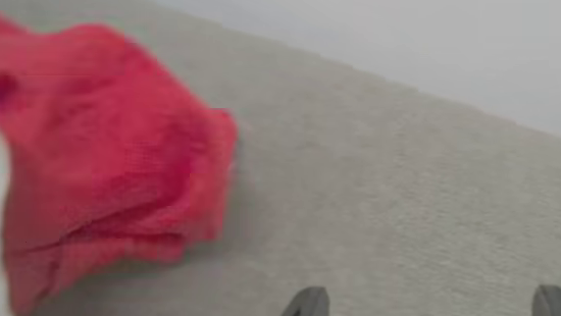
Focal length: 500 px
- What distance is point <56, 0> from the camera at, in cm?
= 40.3
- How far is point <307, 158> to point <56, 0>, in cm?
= 22.8
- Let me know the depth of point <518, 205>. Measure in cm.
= 26.6
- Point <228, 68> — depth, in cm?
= 35.0
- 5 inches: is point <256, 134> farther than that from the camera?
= yes
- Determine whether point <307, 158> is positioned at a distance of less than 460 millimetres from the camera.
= yes
